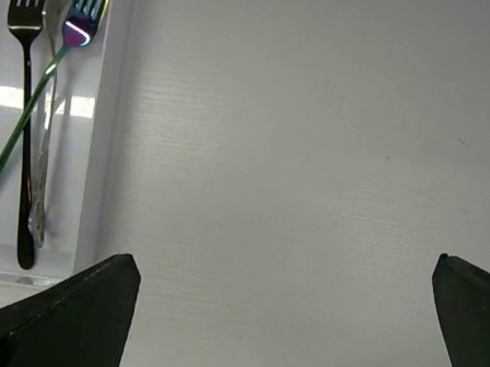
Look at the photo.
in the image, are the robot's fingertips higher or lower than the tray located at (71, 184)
Lower.

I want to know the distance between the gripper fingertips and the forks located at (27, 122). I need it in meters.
Approximately 0.261 meters.

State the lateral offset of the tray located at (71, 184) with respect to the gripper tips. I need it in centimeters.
Left 14.5 centimeters.

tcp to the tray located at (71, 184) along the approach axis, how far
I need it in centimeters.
Approximately 14.6 centimeters.

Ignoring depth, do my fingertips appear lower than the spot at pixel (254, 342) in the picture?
No.

